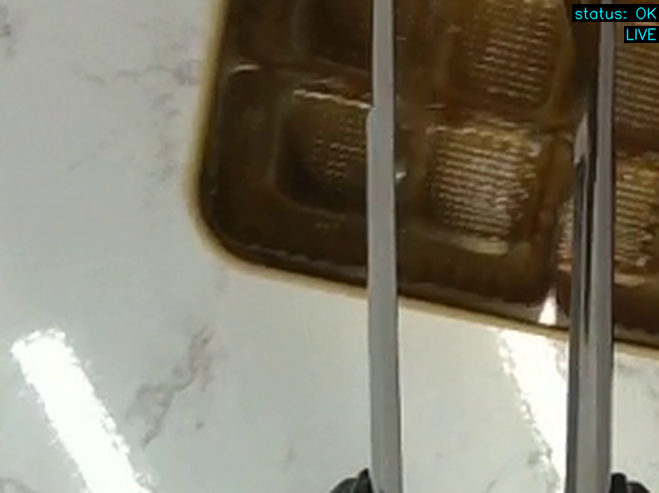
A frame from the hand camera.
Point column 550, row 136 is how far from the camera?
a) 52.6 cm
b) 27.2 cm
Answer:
b
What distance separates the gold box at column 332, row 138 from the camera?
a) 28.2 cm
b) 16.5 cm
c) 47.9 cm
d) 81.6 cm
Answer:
a
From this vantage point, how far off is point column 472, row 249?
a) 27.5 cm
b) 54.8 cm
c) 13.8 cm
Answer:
a
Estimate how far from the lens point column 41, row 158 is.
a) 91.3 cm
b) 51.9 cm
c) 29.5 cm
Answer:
c
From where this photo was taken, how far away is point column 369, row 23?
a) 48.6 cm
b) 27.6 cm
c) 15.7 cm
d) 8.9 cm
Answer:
b
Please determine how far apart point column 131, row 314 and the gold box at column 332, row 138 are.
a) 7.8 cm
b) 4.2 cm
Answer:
a
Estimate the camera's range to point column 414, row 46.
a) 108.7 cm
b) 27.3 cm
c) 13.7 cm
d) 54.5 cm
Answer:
b
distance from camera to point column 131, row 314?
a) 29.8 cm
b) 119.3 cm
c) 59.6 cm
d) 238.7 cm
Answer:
a
